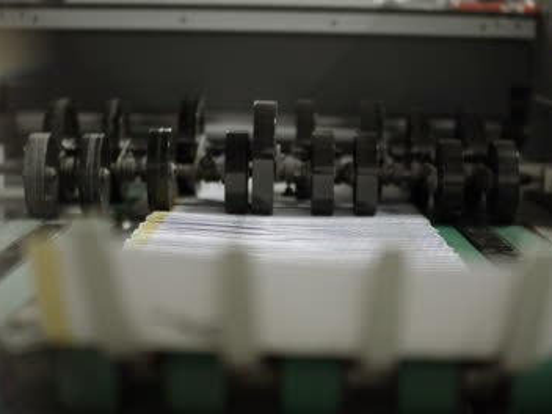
[request] From the camera, how far is the stack of paper at pixel [297, 234]? In millimeters, please. No need to be exact.
[reply] around 1054 mm
[request] How long is the black roller at pixel [264, 156] in actual size? In millimeters, please. No need to be exact.
[reply] around 95 mm
[request] How far from the camera would you say the black roller at pixel [264, 156] is? In millimeters, please. No need to be exact.
[reply] around 1123 mm
